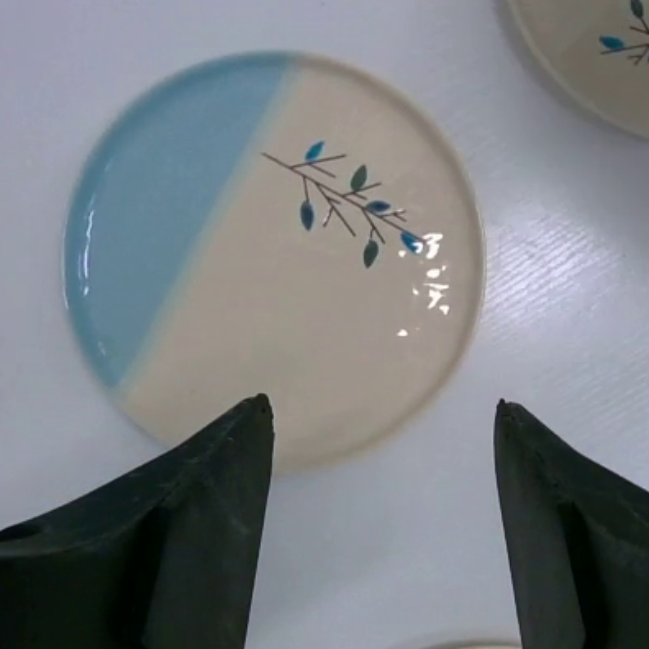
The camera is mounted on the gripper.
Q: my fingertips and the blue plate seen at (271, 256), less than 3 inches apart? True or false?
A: false
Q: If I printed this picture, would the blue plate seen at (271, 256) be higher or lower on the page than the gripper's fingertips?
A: higher
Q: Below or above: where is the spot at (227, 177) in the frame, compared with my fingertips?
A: above
